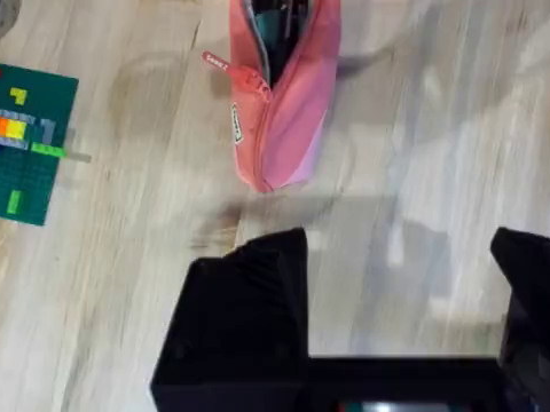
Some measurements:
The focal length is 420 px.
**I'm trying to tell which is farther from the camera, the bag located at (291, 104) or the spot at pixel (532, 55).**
The spot at pixel (532, 55), I'd say.

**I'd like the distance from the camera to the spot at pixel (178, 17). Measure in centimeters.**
Depth: 45.8 cm.

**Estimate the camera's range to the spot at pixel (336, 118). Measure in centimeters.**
The depth is 43.5 cm.

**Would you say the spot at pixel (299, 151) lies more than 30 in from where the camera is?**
No.

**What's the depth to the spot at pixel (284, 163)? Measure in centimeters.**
Somewhere near 36.4 cm.

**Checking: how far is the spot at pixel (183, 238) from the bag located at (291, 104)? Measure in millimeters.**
Roughly 184 mm in a straight line.

